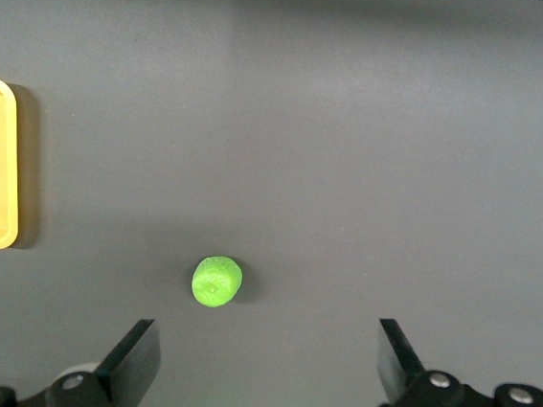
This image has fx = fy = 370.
From the viewpoint of this photo, point (195,158) is 0.585 m away.
From the viewpoint of this photo, point (379,274) is 0.603 m away.
From the viewpoint of this photo, point (224,170) is 0.586 m away.
From the viewpoint of this photo, point (124,299) is 0.642 m away.
From the viewpoint of this photo, point (506,61) is 0.525 m away.
